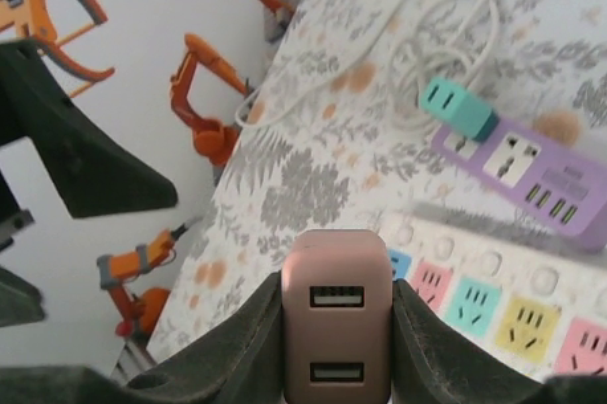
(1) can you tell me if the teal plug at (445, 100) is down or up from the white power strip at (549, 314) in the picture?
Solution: up
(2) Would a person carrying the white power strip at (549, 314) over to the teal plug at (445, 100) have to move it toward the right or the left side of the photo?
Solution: left
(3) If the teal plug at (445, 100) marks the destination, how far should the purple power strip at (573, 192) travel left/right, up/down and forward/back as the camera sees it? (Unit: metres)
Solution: 0.072 left / 0.069 up / 0.045 forward
